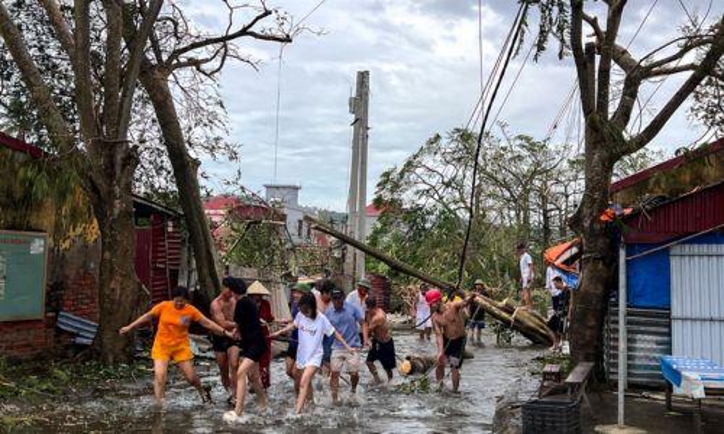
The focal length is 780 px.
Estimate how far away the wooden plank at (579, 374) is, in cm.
913.3
